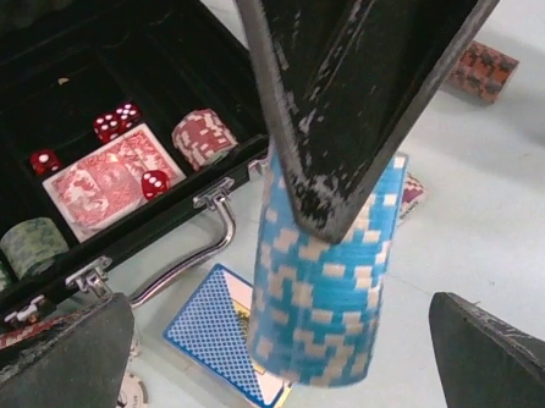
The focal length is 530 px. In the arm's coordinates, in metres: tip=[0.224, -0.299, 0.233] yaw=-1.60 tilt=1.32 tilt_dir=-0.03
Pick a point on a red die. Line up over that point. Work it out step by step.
Red die: pixel (44, 159)
Going straight down, the gripper lands at: (275, 303)
Error right in the picture: about -0.185 m
Error up in the picture: about 0.183 m
Picture right, in the arm's axes = (cos(yaw), sin(yaw)) = (cos(-1.60), sin(-1.60)) = (-0.029, -1.000)
Picture up, in the arm's axes = (-sin(yaw), cos(yaw)) = (1.000, -0.029)
Move = error right * picture right + error up * picture up = -0.185 * (-0.029, -1.000) + 0.183 * (1.000, -0.029) = (0.188, 0.180) m
New position = tip + move = (0.224, -0.299) + (0.188, 0.180) = (0.412, -0.119) m
Distance to move = sqrt(0.188^2 + 0.180^2) = 0.260 m
Lined up already (within 0.02 m)? 0.260 >= 0.02, so no
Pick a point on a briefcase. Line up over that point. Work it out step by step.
Briefcase: pixel (37, 75)
Going straight down, the gripper lands at: (275, 303)
Error right in the picture: about -0.210 m
Error up in the picture: about 0.270 m
Picture right, in the arm's axes = (cos(yaw), sin(yaw)) = (cos(-1.60), sin(-1.60)) = (-0.029, -1.000)
Picture up, in the arm's axes = (-sin(yaw), cos(yaw)) = (1.000, -0.029)
Move = error right * picture right + error up * picture up = -0.210 * (-0.029, -1.000) + 0.270 * (1.000, -0.029) = (0.276, 0.202) m
New position = tip + move = (0.224, -0.299) + (0.276, 0.202) = (0.500, -0.097) m
Distance to move = sqrt(0.276^2 + 0.202^2) = 0.342 m
Lined up already (within 0.02 m)? 0.342 >= 0.02, so no
